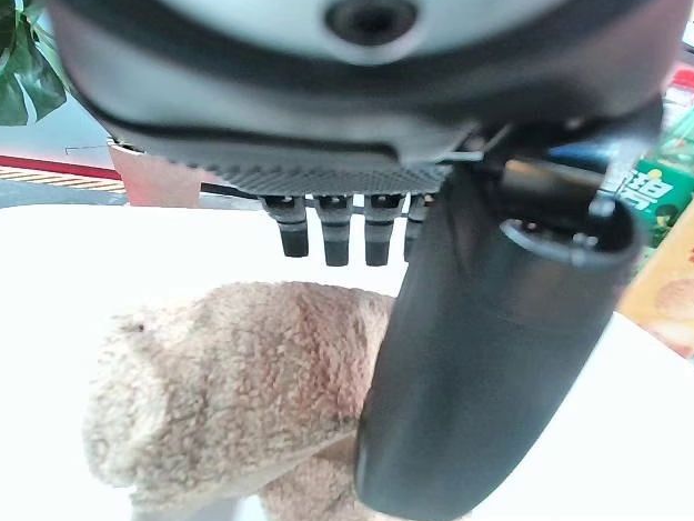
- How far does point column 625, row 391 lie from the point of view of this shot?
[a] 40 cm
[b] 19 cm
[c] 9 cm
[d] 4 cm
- b
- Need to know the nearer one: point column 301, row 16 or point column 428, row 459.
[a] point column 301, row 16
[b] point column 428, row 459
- a
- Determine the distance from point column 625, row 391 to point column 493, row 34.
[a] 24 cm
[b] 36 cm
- a
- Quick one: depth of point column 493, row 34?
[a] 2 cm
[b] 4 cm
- b
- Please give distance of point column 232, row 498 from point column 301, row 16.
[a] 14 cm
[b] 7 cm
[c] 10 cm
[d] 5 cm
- a
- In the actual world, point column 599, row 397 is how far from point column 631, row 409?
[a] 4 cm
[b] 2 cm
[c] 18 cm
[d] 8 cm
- b
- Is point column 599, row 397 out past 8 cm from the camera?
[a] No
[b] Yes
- b
